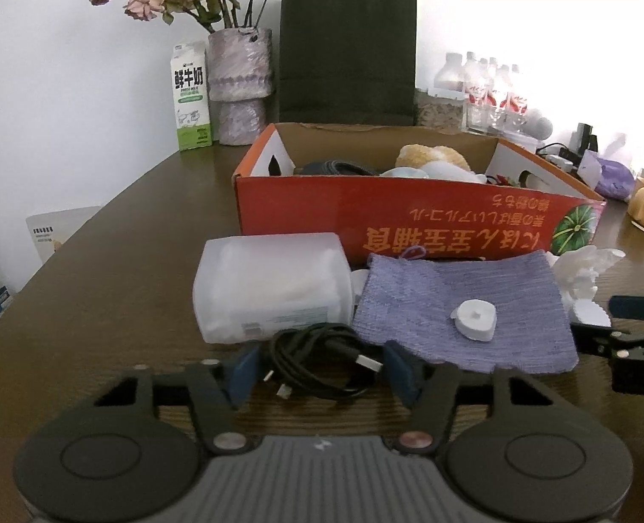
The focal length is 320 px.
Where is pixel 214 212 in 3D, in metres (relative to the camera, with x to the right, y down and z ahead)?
(-0.117, -0.054, 0.331)

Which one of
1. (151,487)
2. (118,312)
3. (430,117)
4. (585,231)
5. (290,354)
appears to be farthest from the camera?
(430,117)

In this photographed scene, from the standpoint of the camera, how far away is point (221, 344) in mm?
178

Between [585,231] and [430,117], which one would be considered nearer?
[585,231]

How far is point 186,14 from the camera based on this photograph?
1.672ft

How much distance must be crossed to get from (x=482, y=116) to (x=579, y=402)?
2.071 ft

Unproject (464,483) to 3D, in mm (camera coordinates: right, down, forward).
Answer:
(25, 39, 42)

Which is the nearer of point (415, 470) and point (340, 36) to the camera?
point (415, 470)

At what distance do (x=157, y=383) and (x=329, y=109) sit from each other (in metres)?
0.571

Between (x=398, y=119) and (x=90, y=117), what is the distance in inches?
30.90

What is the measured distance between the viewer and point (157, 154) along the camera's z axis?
0.700 metres

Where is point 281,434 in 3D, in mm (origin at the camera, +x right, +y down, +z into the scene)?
(-19, 81, 132)

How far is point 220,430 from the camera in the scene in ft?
0.202

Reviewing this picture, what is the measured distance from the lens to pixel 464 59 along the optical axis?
55.7cm

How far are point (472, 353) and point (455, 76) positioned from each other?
66.4cm

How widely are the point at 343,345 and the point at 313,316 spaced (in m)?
0.021

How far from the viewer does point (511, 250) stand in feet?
0.764

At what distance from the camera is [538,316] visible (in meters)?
0.166

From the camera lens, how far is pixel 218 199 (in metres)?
0.363

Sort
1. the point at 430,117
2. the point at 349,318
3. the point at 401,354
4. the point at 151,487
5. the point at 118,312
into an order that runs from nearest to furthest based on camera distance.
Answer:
the point at 151,487 < the point at 401,354 < the point at 349,318 < the point at 118,312 < the point at 430,117

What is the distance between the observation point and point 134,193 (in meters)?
0.399

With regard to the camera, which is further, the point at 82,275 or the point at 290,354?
the point at 82,275

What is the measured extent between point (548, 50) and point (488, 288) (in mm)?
785
